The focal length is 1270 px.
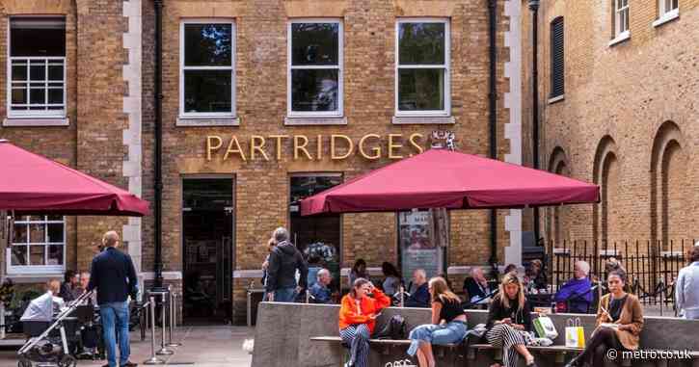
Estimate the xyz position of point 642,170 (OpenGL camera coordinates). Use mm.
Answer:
(7034, 301, -30406)

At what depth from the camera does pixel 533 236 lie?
33750 mm

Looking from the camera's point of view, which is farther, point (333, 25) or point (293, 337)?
point (333, 25)

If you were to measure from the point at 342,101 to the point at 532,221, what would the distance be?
1660 centimetres

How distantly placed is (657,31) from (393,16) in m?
8.30

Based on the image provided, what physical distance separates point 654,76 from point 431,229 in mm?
12530

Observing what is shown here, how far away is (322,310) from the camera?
1541cm

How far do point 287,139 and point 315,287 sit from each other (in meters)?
4.68

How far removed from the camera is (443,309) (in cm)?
1423

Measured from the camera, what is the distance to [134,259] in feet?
74.9

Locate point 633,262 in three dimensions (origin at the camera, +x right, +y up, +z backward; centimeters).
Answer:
(696, -193, -3100)

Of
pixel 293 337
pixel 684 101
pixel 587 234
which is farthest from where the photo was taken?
pixel 587 234

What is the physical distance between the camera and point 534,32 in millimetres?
38594

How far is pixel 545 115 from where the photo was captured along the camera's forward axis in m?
38.3

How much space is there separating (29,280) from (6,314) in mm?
2553

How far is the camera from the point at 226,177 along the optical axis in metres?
23.5

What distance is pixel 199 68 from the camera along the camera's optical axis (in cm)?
2359

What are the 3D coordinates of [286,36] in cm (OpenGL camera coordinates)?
(-116, 274, -2355)

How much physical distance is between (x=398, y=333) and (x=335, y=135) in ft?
29.5

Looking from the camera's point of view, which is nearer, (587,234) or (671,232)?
(671,232)

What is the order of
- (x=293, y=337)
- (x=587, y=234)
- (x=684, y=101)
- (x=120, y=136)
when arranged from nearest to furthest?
(x=293, y=337)
(x=120, y=136)
(x=684, y=101)
(x=587, y=234)

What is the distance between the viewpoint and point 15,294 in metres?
22.1
